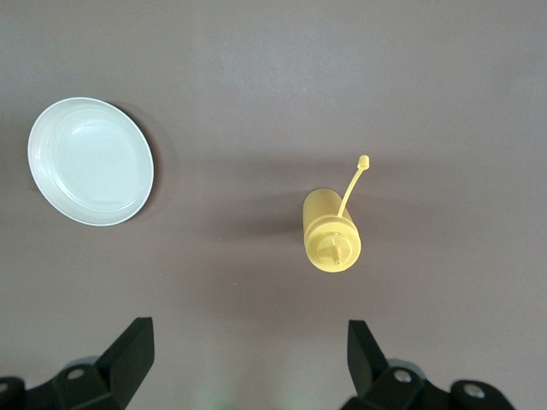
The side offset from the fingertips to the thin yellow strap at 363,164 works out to 96 mm right.
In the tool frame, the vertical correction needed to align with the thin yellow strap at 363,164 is 82 mm up.
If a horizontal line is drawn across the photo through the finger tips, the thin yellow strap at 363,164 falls above it.
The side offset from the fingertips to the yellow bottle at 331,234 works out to 73 mm right.
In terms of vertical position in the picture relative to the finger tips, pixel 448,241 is further up.
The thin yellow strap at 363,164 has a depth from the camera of 314 mm.
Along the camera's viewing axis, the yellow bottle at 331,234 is 361 mm out.
